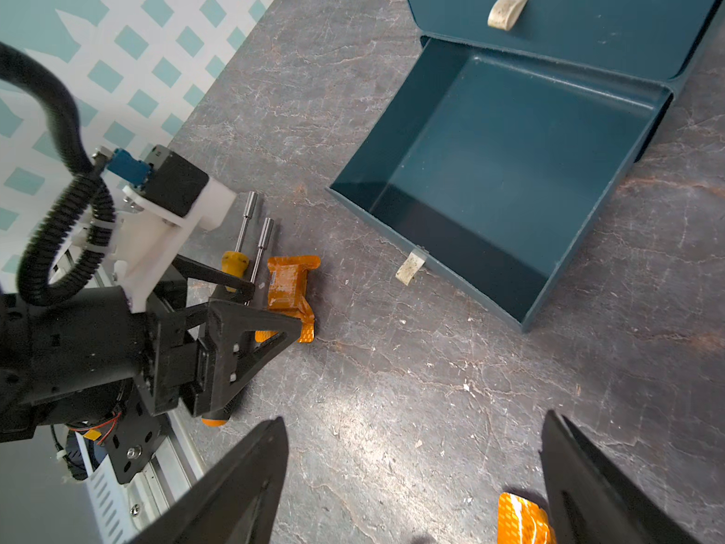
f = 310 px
how far from the orange cookie at (523, 526) are the gripper tips right now
Answer in inches. Digits only. Answer: 6.2
